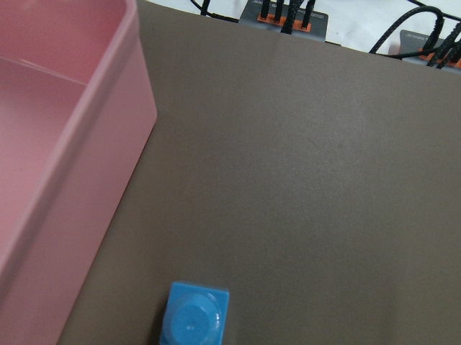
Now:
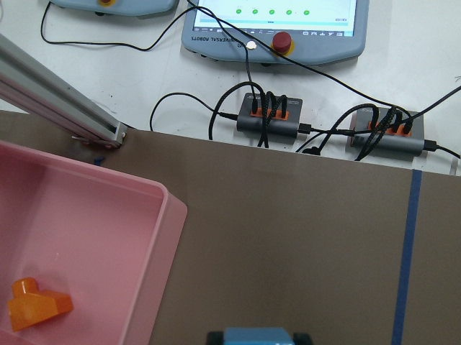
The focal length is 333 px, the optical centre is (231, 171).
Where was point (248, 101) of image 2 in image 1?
[254, 5]
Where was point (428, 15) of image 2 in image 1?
out of view
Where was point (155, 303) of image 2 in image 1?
[76, 270]
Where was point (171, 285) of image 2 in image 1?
[113, 244]
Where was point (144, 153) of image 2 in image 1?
hidden
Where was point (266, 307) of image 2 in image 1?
[289, 291]
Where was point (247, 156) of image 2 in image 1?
[265, 44]
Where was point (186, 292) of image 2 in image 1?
[140, 258]
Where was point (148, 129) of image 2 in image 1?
hidden
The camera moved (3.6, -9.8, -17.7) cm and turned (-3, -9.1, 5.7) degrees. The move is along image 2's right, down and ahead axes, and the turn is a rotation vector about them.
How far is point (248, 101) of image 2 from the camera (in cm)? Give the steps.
Match in image 1: (254, 5)
Lens distortion: small
Without the rotation = (254, 5) rotated by (3, 9.1, -5.7) degrees = (291, -25)
Shift in y = -25 − 101 = -126 px
Pixels from centre = -25 − 171 = -196 px
Depth = (focal length × move down − pixels from centre × move ahead) / shift = (333 × (-9.8) − (-196) × (-17.7)) / (-126) = (-3263.4 − 3469.2) / (-126) = -6732.6 / (-126) = 53.4 cm
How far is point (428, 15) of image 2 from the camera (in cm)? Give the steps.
Match in image 1: out of view, so can't triangulate
Depth ≈ 53.7 cm
